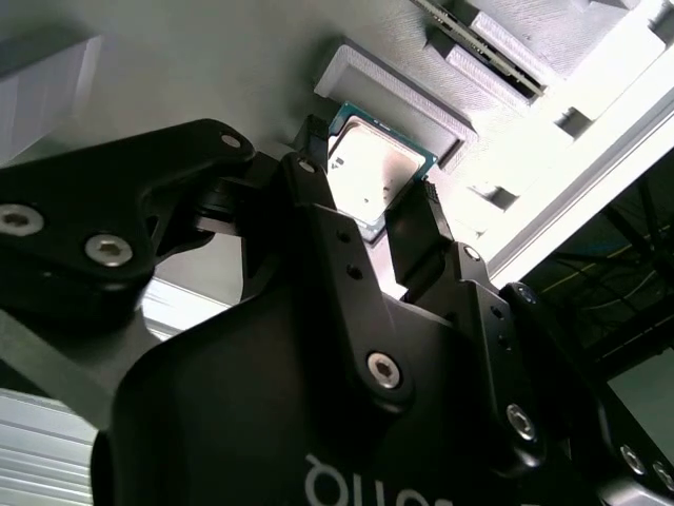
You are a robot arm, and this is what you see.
Find the difference in distance from the camera, the chip @ (371, 168) versus point (144, 230).
3.1 inches
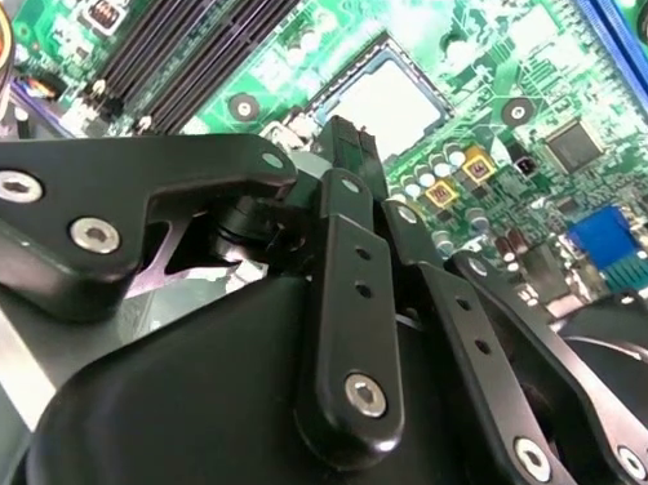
Find the difference in distance from the camera, point (526, 207) versus the cpu @ (393, 101).
1.6 inches
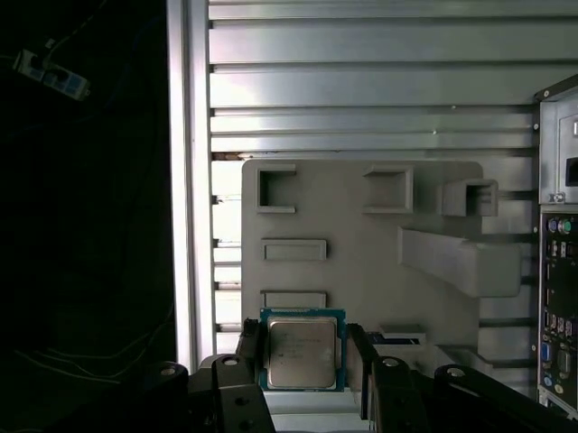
Find the difference in distance from the camera, the pale grey moulded plastic tray @ (361, 261) versus the cpu @ (302, 353).
6.7 inches
